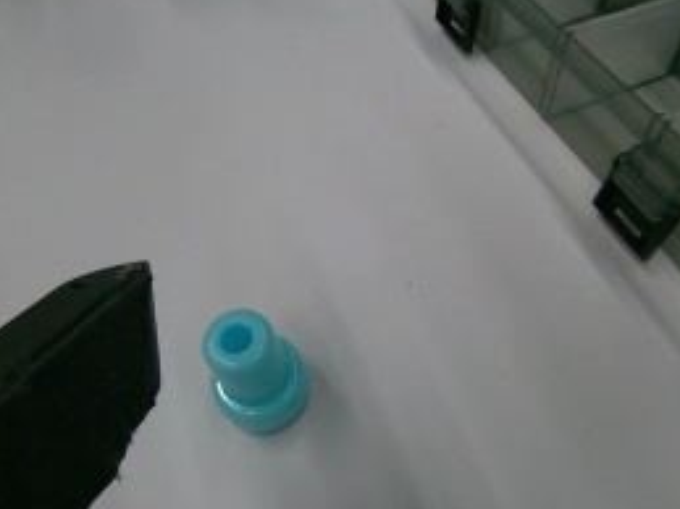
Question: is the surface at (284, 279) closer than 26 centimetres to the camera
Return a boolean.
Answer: true

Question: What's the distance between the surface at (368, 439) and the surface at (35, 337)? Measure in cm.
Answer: about 11.1 centimetres

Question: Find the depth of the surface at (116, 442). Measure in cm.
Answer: about 8.0 centimetres

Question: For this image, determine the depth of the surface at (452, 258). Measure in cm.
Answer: about 19.1 centimetres

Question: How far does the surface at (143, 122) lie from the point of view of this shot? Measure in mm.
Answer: about 242 millimetres

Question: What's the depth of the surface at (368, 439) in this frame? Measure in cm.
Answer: about 16.2 centimetres

